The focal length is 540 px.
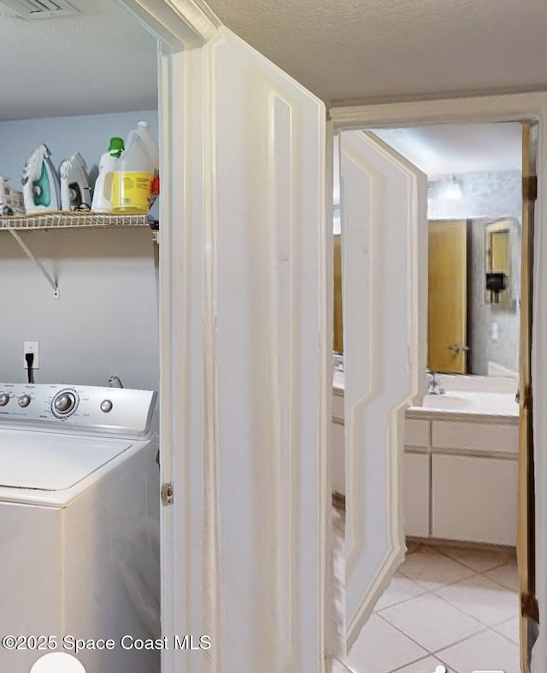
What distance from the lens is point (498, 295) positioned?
9.99 ft

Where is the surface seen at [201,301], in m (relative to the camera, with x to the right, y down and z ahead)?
(-0.17, -0.08, 1.27)

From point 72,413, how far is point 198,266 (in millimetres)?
874

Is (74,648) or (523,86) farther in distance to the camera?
(523,86)

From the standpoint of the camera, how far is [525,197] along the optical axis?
5.90 feet

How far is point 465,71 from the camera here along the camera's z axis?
5.01 feet

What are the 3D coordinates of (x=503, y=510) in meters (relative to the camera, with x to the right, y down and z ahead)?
(1.22, 0.92, 2.86)

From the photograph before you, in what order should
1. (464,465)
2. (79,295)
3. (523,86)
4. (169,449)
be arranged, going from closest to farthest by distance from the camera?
(169,449)
(523,86)
(79,295)
(464,465)

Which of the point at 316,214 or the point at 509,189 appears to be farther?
the point at 509,189

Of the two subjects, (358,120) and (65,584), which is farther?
(358,120)

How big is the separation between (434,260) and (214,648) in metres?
2.43

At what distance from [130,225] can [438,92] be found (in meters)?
1.08

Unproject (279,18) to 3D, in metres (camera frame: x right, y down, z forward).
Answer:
(0.01, -0.72, 1.23)

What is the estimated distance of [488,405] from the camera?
116 inches

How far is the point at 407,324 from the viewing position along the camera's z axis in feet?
10.1

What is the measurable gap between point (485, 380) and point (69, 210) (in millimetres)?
2361

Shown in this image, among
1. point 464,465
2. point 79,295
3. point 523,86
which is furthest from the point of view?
point 464,465

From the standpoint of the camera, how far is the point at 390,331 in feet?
9.92

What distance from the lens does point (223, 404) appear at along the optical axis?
1312mm

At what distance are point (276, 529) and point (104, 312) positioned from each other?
115 centimetres

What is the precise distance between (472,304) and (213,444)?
88.5 inches

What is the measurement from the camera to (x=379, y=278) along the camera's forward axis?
9.64ft

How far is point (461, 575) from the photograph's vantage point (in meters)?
2.82
